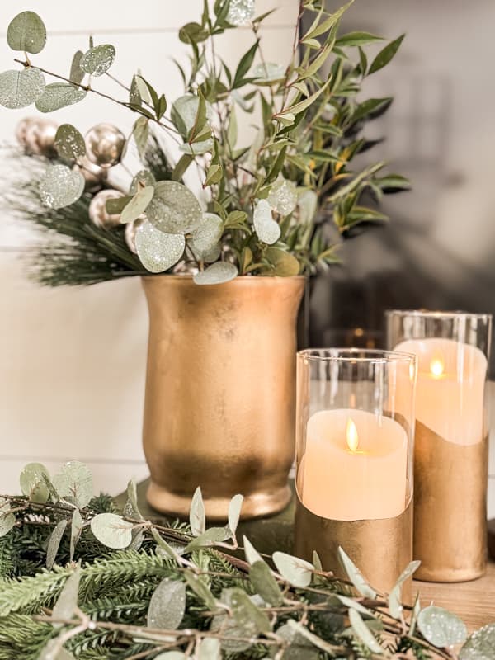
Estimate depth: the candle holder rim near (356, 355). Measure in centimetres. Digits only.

72.2

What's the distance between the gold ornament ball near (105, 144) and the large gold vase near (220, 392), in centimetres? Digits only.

21.7

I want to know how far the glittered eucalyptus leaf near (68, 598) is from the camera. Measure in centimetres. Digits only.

52.9

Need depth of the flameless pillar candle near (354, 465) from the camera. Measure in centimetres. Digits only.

64.6

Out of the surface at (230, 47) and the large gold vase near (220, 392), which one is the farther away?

surface at (230, 47)

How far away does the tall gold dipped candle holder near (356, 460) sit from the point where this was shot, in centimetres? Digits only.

64.8

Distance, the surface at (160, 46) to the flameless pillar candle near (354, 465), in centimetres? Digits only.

52.1

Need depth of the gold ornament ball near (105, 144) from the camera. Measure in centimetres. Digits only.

80.0

